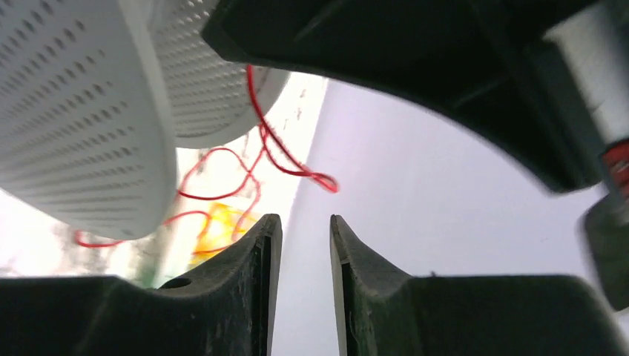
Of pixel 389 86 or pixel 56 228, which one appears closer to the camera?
pixel 389 86

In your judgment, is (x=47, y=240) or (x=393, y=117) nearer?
(x=47, y=240)

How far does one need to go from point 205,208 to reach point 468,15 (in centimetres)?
41.8

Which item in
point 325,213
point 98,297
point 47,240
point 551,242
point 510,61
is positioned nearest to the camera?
point 98,297

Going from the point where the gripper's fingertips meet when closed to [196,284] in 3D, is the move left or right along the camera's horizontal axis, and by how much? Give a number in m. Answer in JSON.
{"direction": "left", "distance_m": 0.021}

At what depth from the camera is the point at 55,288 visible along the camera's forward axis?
33 millimetres

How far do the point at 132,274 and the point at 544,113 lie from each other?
0.399m

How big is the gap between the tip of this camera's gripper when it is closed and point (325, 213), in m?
0.588

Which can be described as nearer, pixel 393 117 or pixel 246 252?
pixel 246 252

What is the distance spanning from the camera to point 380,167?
0.697 m

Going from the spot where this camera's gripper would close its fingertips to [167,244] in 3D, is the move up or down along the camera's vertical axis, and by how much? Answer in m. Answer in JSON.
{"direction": "down", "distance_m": 0.053}

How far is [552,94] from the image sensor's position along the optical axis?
6.1cm

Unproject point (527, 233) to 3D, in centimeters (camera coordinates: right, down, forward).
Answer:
(39.3, 9.9, 59.3)

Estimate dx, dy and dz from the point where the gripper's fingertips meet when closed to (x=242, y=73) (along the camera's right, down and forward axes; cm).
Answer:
(-4.7, -9.3, 7.6)

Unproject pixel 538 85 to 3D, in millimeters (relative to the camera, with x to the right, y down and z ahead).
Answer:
(43, -18, 62)

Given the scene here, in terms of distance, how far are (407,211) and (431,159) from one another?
0.382 feet

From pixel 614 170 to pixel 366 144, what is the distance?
651 millimetres

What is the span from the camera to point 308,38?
0.096 m

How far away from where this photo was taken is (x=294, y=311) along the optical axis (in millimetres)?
746

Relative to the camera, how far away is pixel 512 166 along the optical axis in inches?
24.06

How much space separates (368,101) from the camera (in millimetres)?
714

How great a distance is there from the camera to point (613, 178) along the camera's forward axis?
0.067 metres

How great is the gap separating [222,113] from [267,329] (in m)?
0.181

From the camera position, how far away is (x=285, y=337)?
2.457 ft

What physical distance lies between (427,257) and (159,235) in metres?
0.505

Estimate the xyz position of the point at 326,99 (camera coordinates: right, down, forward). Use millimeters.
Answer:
(24, -186, 747)

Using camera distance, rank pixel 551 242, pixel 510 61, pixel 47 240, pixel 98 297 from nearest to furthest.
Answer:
pixel 98 297
pixel 510 61
pixel 47 240
pixel 551 242
